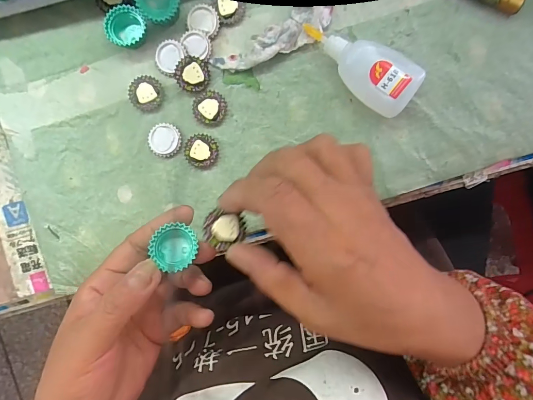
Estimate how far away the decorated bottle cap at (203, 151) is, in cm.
29.1
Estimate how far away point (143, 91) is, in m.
0.29
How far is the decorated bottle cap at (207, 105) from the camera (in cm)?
28.9
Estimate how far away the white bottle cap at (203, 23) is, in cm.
28.5
